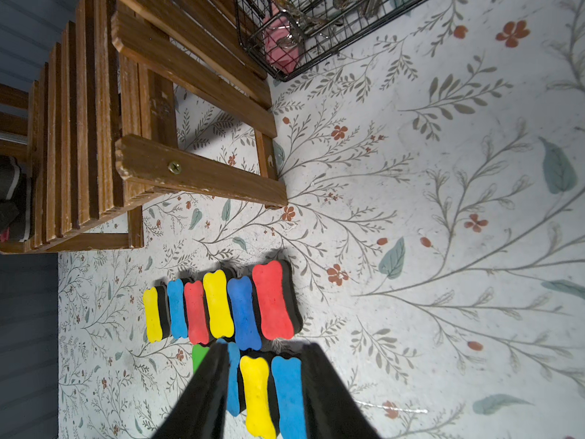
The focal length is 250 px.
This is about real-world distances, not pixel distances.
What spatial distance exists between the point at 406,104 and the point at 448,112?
0.106 feet

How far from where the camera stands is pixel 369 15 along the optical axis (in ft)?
0.77

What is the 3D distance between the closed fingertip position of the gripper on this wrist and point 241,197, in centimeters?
13.2

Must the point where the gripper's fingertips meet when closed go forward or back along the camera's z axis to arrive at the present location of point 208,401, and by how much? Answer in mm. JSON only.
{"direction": "back", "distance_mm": 31}

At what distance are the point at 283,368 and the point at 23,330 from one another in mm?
718

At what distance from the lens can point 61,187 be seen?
21.8cm

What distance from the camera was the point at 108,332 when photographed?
17.36 inches

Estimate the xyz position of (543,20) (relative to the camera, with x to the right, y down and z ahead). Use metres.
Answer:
(0.169, -0.126, 0.184)

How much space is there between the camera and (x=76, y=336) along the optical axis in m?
0.51

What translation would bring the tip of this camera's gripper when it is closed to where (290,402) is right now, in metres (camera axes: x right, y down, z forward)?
(0.007, 0.111, 0.139)

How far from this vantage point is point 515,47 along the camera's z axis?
190mm

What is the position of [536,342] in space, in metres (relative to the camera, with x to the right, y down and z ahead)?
(0.155, 0.073, 0.178)

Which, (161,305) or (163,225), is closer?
(161,305)

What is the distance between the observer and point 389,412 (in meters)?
0.21

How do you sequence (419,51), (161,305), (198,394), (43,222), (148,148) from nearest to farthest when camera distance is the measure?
1. (198,394)
2. (148,148)
3. (419,51)
4. (43,222)
5. (161,305)

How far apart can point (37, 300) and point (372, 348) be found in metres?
0.80

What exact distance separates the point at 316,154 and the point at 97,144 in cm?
19.6

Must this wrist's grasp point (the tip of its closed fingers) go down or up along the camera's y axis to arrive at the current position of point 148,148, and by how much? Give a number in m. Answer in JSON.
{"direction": "up", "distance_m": 0.087}

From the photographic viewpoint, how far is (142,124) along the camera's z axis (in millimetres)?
151

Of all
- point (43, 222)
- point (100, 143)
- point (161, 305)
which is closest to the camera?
point (100, 143)

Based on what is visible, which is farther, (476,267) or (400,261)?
(400,261)

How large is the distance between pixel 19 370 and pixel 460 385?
85.6 cm

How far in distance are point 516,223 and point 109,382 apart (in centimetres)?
61.6

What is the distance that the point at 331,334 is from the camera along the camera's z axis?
0.789 ft

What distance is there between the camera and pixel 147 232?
398mm

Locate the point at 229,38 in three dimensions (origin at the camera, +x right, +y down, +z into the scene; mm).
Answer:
(-61, -161, 227)
